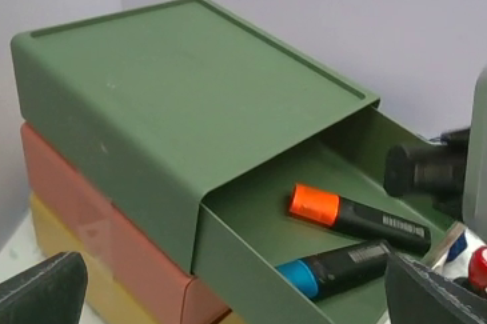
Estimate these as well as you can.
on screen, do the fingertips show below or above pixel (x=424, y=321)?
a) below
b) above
b
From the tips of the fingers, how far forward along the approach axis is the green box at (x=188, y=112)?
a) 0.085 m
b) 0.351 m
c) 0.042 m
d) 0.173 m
d
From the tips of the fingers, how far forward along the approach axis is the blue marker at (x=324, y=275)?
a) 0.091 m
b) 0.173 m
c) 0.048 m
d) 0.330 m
a
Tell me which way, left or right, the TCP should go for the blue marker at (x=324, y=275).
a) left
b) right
b
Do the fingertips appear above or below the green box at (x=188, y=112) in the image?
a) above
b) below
b
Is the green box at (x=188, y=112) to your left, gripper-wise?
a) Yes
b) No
a
